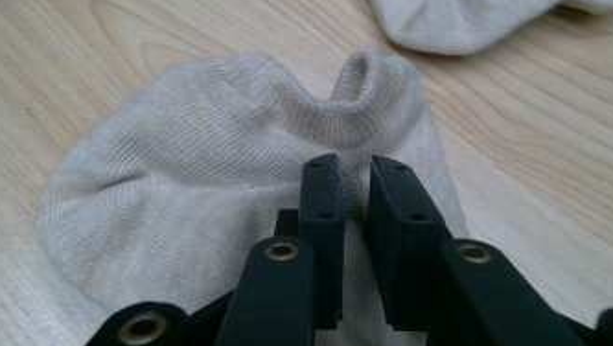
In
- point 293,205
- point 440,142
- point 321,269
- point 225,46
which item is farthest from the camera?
point 225,46

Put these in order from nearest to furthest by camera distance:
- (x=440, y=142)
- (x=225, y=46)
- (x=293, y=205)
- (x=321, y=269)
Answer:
1. (x=321, y=269)
2. (x=293, y=205)
3. (x=440, y=142)
4. (x=225, y=46)

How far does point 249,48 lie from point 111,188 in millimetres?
70

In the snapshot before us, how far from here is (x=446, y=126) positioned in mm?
128

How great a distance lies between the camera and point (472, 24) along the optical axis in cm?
13.4

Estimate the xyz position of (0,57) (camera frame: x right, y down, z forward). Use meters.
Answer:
(-0.101, -0.038, 0.136)

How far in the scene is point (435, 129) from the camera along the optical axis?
0.389 ft

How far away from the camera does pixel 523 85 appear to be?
137 mm

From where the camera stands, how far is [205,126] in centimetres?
10.0

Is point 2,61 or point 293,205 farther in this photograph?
point 2,61

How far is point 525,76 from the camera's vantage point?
13.9 cm

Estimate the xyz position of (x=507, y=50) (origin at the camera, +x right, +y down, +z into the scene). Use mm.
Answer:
(74, -45, 145)

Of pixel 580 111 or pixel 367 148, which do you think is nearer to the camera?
pixel 367 148

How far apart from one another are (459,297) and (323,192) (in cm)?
3.3

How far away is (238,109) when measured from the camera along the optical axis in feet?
0.33

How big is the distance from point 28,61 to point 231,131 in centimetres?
8.6

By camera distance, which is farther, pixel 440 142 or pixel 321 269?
pixel 440 142

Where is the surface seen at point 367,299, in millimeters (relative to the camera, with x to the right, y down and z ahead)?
(13, 28, 88)

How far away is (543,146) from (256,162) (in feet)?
0.30

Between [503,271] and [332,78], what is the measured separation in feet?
0.30

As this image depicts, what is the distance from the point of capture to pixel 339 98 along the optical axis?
111 millimetres

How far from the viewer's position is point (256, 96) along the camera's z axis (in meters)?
0.10

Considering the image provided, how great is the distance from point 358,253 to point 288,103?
0.133ft
